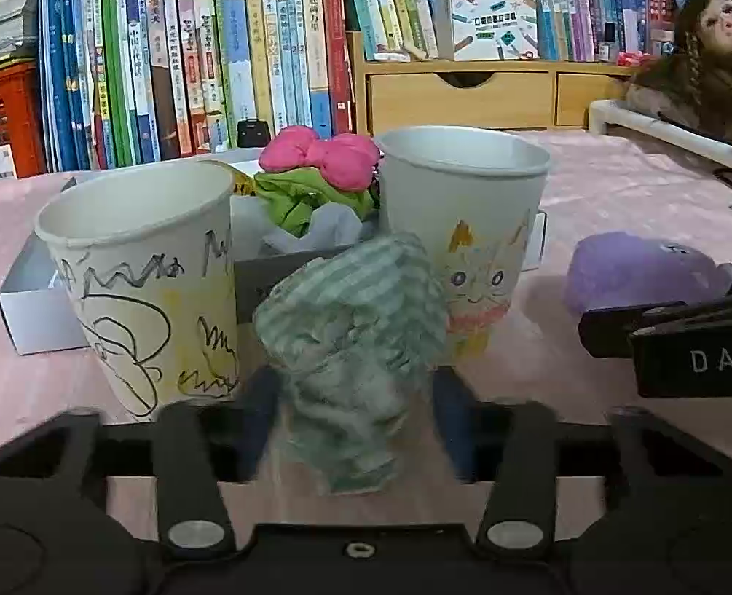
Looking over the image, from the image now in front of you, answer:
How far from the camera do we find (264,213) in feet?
0.98

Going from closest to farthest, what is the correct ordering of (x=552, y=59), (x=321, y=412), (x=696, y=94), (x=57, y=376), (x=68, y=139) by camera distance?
(x=321, y=412) < (x=57, y=376) < (x=696, y=94) < (x=68, y=139) < (x=552, y=59)

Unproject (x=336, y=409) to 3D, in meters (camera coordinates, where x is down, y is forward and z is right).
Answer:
(0.028, 0.134, -0.007)

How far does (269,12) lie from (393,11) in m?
0.16

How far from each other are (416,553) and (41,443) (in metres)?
0.07

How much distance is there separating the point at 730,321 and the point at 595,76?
0.61m

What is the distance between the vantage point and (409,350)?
5.55 inches

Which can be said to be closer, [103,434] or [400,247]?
[103,434]

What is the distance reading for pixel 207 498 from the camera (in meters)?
0.07

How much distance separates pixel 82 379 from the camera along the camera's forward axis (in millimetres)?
223

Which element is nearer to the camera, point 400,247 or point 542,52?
point 400,247

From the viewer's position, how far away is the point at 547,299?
27.9 cm

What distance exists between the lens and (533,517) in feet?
0.21

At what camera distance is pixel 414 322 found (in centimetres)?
14.3

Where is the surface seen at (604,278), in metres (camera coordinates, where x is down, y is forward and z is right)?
(-0.006, 0.216, 0.101)

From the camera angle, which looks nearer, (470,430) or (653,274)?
(470,430)

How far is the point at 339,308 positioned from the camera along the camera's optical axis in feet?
0.46

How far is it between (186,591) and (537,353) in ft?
0.69

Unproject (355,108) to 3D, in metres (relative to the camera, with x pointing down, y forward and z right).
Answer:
(-0.213, 0.591, -0.011)

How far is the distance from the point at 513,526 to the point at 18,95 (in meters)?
0.61

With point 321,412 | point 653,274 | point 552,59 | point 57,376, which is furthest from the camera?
point 552,59

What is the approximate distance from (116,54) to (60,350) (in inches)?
16.62

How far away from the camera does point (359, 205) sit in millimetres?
296
